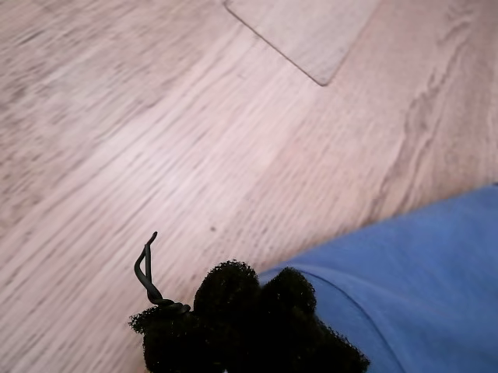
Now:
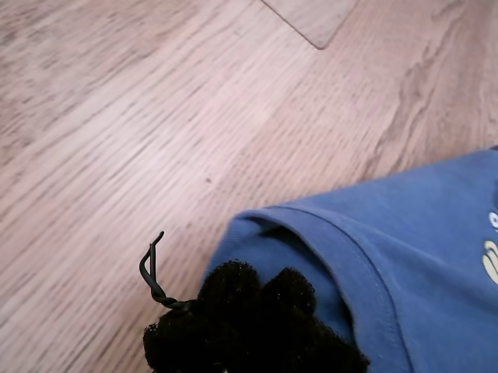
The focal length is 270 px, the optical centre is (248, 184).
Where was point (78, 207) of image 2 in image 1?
[86, 264]
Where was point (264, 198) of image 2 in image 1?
[268, 245]
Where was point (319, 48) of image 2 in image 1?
[322, 85]
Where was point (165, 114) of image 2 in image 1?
[170, 163]
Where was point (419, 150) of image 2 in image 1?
[425, 184]
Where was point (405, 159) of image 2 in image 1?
[411, 196]
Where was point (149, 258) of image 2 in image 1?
moved
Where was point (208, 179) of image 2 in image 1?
[212, 228]
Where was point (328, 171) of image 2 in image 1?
[333, 212]
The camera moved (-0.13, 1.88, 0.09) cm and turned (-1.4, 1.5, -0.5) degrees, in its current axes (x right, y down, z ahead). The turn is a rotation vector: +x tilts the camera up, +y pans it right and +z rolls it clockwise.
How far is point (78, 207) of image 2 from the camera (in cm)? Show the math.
In image 1: (86, 264)
Lens distortion: small
With the camera's turn undone = (86, 264) rotated by (1.4, -1.5, 0.5) degrees = (77, 257)
Shift in y = 257 − 207 = 50 px
Pixels from centre = 257 − 184 = 73 px
Depth = (focal length × move down − pixels from centre × move ahead) / shift = (270 × 1.88 − 73 × 0.09) / 50 = (507.6 − 6.57) / 50 = 501.03 / 50 = 10.0 cm
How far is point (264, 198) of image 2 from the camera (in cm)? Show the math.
In image 1: (268, 245)
Lens distortion: small
With the camera's turn undone = (268, 245) rotated by (1.4, -1.5, 0.5) degrees = (260, 238)
Shift in y = 238 − 198 = 40 px
Pixels from centre = 238 − 184 = 54 px
Depth = (focal length × move down − pixels from centre × move ahead) / shift = (270 × 1.88 − 54 × 0.09) / 40 = (507.6 − 4.86) / 40 = 502.74 / 40 = 12.6 cm
